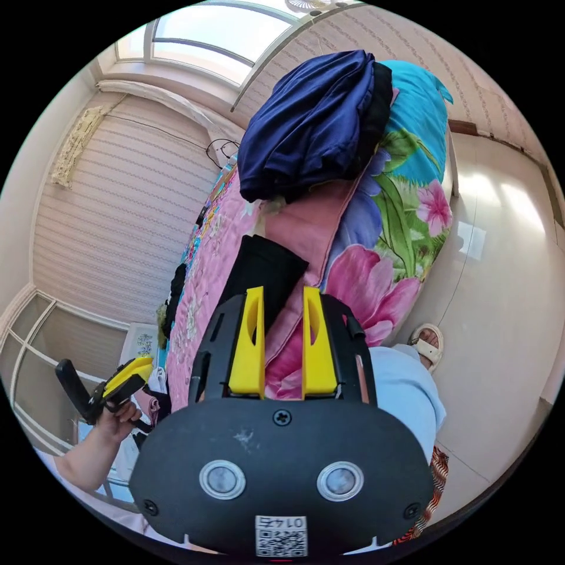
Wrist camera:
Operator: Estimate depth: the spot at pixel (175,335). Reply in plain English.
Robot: The spot at pixel (175,335) is at a depth of 83.8 centimeters.
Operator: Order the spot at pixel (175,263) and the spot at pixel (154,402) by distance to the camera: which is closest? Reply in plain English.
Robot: When the spot at pixel (175,263) and the spot at pixel (154,402) are compared by distance to the camera, the closer is the spot at pixel (154,402).
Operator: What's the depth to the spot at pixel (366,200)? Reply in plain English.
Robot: The spot at pixel (366,200) is at a depth of 15.9 centimeters.
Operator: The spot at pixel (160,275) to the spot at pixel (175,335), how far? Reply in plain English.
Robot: The distance separating the spot at pixel (160,275) and the spot at pixel (175,335) is roughly 151.6 centimeters.
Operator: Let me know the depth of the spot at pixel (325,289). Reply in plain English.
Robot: Along the camera's viewing axis, the spot at pixel (325,289) is 18.4 centimeters out.
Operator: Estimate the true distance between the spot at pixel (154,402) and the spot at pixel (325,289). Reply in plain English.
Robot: The segment joining the spot at pixel (154,402) and the spot at pixel (325,289) has a length of 110.8 centimeters.
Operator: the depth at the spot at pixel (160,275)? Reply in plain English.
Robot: The spot at pixel (160,275) sits 188.4 centimeters from the camera.
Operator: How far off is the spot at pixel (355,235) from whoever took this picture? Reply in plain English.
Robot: The spot at pixel (355,235) sits 16.7 centimeters from the camera.
